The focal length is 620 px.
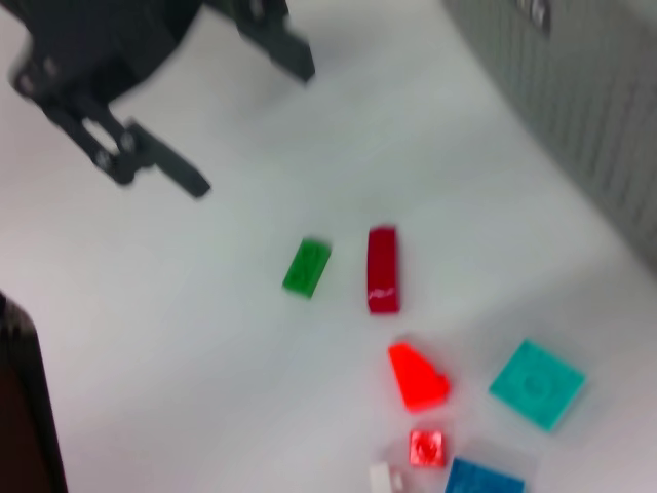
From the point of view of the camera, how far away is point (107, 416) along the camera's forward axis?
346mm

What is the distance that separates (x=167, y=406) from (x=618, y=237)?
25.1 centimetres

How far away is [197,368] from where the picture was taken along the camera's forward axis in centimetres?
34.3

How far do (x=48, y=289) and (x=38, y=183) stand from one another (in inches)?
3.38

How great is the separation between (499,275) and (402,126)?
0.369ft

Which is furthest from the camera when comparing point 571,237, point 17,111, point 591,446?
point 17,111

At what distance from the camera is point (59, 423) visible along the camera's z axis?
1.154 ft

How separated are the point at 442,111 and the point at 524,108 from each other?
5.6cm

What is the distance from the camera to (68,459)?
0.341 metres

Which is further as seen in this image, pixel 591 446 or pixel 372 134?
pixel 372 134

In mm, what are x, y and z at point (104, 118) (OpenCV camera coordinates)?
(-92, -52, 249)

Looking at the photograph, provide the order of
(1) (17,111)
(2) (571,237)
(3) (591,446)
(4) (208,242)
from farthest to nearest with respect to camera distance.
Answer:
(1) (17,111)
(4) (208,242)
(2) (571,237)
(3) (591,446)

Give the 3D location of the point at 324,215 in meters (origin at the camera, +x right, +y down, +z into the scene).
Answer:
(-0.006, -0.020, 0.365)

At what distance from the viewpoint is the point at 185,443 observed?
0.327 metres

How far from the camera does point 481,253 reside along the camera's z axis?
33.0 cm

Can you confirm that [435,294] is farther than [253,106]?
No

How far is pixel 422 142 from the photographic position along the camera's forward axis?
0.369 m

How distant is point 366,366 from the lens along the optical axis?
320 mm

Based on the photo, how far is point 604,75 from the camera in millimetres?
240

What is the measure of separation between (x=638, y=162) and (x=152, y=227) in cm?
27.6

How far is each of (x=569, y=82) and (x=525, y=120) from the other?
7.1 centimetres

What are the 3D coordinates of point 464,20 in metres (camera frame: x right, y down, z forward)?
(0.074, -0.132, 0.360)
